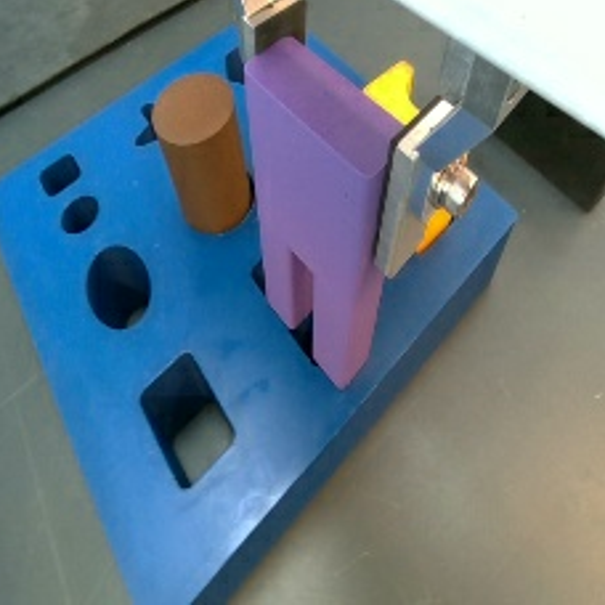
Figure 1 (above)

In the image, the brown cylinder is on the left.
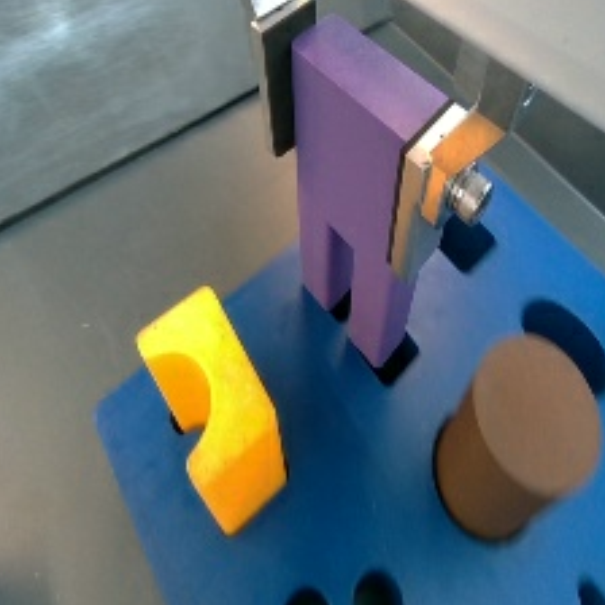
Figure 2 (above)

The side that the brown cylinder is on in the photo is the right.
